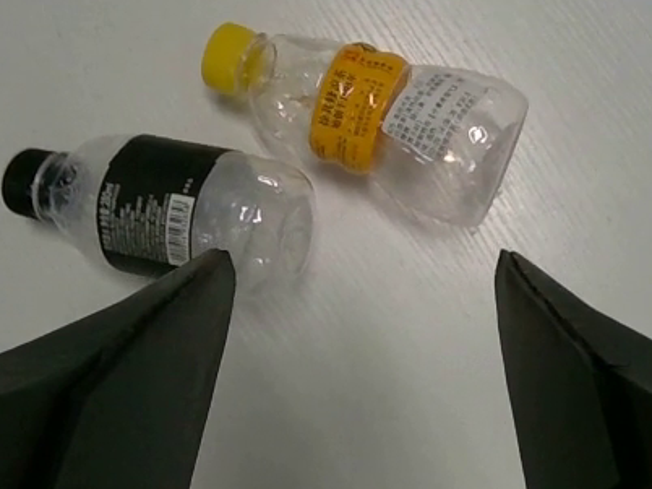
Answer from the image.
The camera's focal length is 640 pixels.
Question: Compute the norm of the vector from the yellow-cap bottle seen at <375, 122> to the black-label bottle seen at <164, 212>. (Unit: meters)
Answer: That's roughly 0.091 m.

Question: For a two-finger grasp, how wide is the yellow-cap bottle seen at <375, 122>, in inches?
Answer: I'd say 2.0 in.

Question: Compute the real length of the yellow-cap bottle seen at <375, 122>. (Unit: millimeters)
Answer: Best guess, 142 mm.

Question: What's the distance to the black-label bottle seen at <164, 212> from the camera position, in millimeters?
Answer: About 245 mm from the camera.

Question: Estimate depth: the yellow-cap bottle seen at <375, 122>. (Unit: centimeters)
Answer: 26.3 cm or so.

